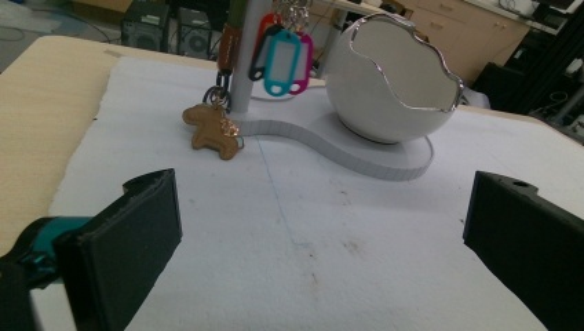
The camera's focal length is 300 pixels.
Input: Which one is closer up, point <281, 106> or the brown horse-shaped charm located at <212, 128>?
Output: That would be the brown horse-shaped charm located at <212, 128>.
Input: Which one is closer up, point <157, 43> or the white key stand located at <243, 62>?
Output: That would be the white key stand located at <243, 62>.
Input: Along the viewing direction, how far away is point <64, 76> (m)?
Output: It's 0.304 m away.
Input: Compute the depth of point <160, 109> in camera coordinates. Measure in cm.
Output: Estimated at 27.0 cm.
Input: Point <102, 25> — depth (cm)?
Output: 201.7 cm or so.
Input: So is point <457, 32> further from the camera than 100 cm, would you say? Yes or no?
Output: yes
